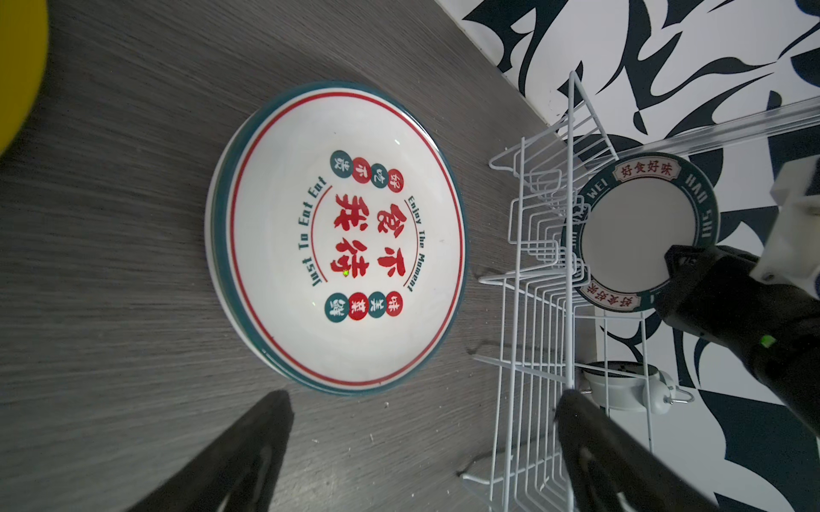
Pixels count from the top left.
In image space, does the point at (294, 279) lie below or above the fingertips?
Above
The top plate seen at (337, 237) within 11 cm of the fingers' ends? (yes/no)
No
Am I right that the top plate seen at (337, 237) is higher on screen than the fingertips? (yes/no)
Yes
